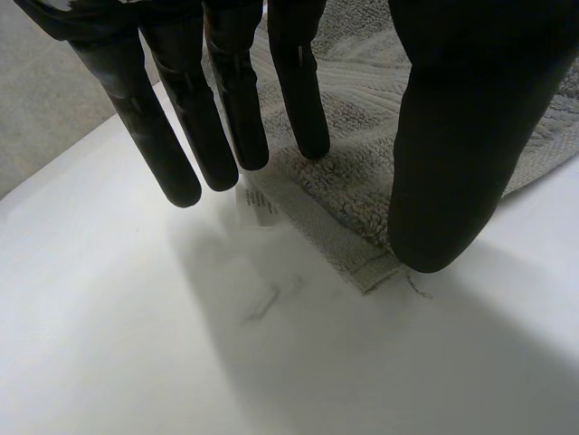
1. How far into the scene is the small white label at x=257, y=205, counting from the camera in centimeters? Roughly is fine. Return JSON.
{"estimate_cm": 18}
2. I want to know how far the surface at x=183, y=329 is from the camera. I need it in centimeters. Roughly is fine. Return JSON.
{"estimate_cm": 15}
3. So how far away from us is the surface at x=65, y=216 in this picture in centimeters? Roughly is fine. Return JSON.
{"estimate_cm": 32}
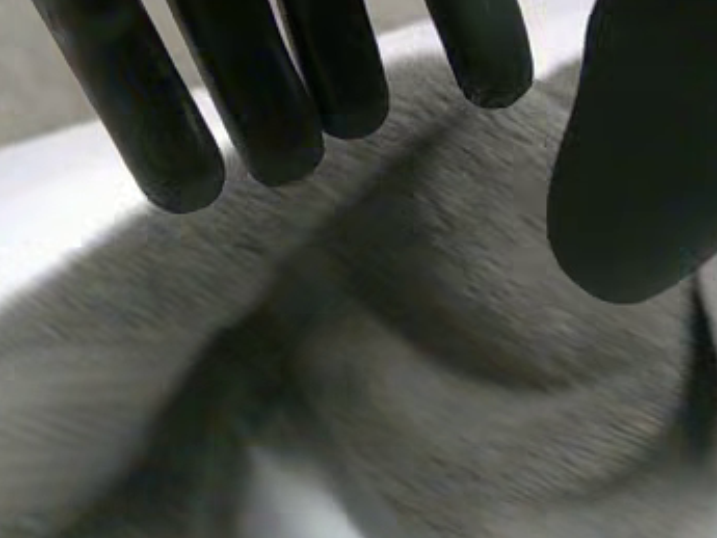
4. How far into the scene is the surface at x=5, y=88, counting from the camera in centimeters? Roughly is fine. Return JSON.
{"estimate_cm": 70}
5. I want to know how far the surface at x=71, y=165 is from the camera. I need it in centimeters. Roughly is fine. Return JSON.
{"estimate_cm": 63}
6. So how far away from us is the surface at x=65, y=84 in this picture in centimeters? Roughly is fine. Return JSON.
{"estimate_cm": 73}
